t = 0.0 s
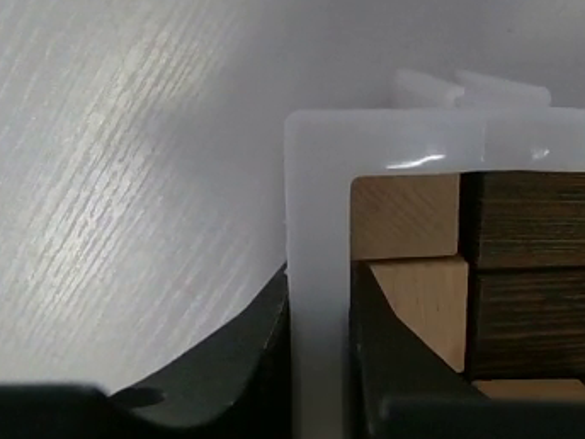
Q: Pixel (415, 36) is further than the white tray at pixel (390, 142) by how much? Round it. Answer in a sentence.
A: It's 2 inches deeper.
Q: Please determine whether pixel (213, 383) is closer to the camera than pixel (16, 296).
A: Yes.
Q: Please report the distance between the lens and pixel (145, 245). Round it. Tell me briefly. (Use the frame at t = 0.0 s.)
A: Estimated at 7 inches.
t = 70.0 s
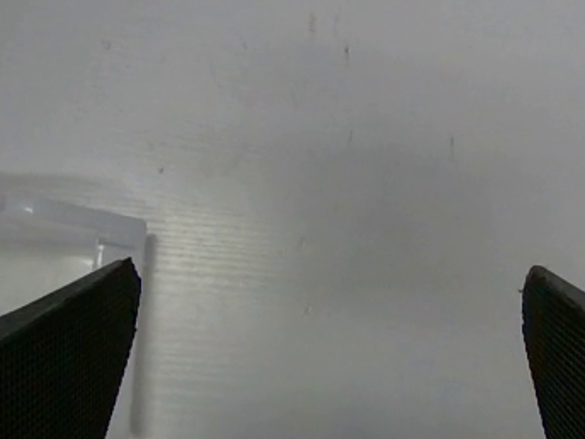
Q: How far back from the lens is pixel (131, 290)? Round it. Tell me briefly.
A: About 6 inches.
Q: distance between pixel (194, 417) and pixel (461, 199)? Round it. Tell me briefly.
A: Around 8 inches.
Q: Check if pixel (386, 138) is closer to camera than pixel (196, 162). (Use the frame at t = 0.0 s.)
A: Yes.
